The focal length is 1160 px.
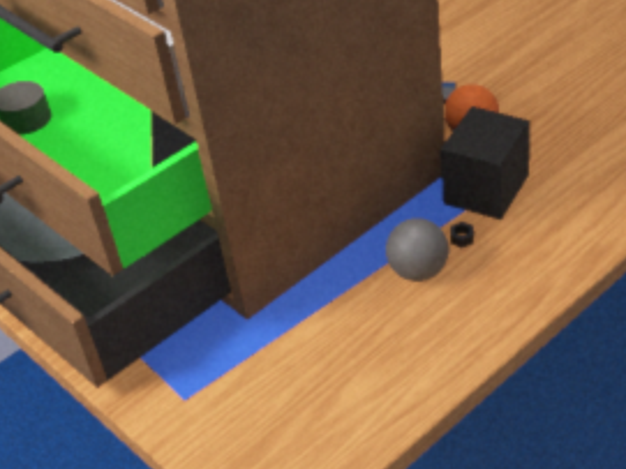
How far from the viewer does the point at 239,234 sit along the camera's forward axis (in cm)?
115.1

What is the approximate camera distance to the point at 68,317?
43.14 inches

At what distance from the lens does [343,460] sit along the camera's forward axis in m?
1.078

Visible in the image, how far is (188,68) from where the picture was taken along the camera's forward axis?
101.0 centimetres

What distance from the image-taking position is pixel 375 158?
1247mm

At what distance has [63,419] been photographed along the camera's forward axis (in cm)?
200.1

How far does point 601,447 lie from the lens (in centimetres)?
181.6

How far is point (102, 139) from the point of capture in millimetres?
1249
